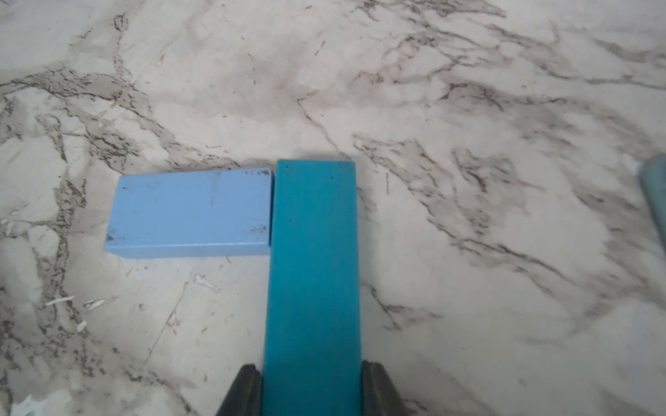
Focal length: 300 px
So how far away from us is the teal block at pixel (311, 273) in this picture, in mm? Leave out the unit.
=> 97
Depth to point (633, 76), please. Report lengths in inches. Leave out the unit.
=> 5.6
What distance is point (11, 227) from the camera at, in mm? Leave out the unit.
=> 115
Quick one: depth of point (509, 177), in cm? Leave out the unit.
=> 12.5
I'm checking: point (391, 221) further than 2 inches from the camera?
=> Yes
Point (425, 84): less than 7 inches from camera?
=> Yes
